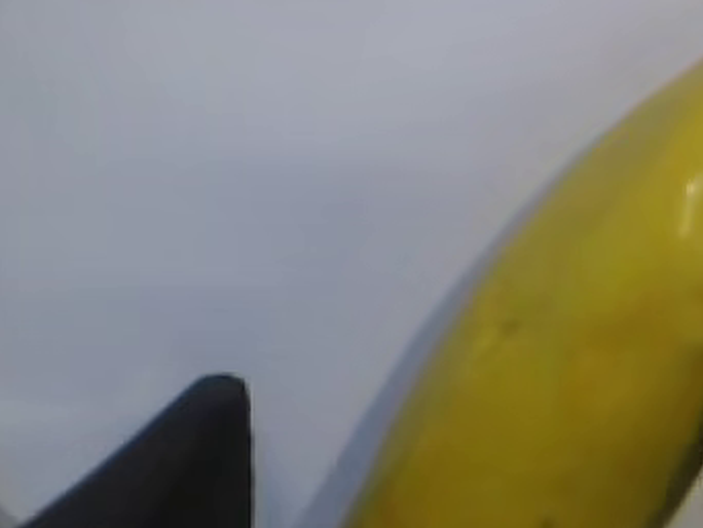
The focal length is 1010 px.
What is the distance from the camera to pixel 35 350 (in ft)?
0.527

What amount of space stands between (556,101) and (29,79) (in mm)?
79

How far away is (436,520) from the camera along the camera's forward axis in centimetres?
11.7

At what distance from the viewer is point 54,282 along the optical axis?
15.9 cm

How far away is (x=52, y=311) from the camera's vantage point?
0.160 metres

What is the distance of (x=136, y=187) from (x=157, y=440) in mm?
61

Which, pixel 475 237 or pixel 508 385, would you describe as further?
pixel 475 237

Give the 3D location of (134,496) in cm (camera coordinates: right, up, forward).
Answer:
(-1.9, -2.0, 9.4)

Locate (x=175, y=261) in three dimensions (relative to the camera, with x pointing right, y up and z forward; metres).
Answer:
(-0.026, 0.001, 0.156)

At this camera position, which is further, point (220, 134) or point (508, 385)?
point (220, 134)

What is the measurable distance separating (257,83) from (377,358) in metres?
0.045

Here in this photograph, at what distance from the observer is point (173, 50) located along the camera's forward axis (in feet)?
0.506

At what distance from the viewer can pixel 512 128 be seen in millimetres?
146

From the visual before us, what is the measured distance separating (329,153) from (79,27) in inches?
1.68

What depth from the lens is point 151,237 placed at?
156mm

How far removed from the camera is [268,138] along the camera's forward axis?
0.152 m

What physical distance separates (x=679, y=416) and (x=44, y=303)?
0.096 meters

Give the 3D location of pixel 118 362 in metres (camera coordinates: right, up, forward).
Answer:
(-0.034, -0.014, 0.158)

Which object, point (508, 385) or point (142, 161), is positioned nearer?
point (508, 385)

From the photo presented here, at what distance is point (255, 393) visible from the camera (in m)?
0.155

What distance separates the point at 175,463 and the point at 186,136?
0.220 feet
